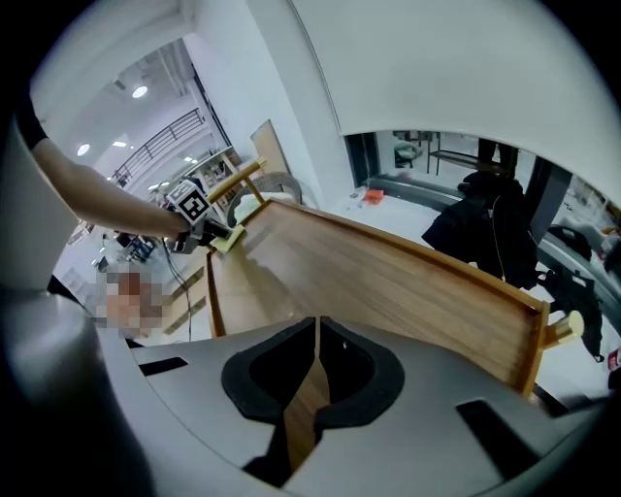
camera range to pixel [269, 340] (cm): 7.0
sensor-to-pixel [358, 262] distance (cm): 19.6
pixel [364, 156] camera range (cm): 80.2
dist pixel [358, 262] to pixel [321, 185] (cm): 67.5
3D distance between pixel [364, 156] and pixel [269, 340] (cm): 100.2
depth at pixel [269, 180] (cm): 92.5
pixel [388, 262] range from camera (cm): 17.7
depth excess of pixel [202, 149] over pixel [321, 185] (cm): 310.3
